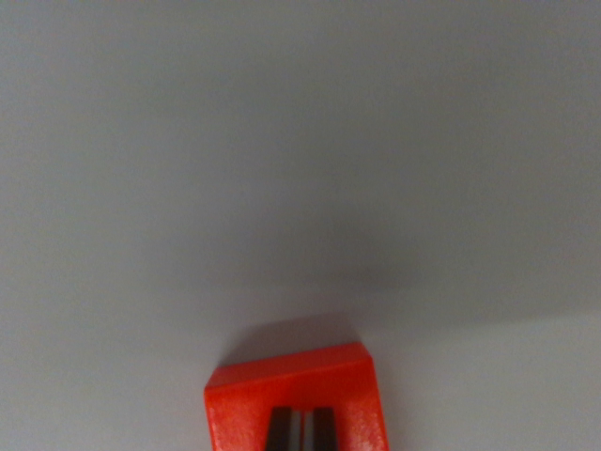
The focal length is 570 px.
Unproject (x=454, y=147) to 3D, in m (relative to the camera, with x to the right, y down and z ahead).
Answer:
(0.044, -0.024, 0.167)

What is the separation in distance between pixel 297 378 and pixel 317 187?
2.12 inches

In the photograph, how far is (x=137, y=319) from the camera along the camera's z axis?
164 mm

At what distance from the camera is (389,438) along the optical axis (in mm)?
168

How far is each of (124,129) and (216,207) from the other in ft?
0.11

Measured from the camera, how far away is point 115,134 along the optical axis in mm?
162

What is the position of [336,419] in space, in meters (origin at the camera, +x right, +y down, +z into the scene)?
(0.008, 0.048, 0.148)

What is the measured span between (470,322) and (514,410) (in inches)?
1.13

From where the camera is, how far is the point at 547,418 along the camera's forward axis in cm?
17.0

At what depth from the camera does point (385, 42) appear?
0.17m

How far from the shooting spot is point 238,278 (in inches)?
6.50

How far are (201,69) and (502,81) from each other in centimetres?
8.6

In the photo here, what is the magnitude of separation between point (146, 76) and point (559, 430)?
0.16m

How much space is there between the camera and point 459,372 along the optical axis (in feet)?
0.55

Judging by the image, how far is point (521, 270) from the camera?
168 mm

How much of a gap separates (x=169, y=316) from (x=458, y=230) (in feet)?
0.29

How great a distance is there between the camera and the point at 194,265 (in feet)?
0.54

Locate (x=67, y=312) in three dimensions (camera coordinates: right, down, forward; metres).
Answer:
(-0.067, 0.023, 0.163)
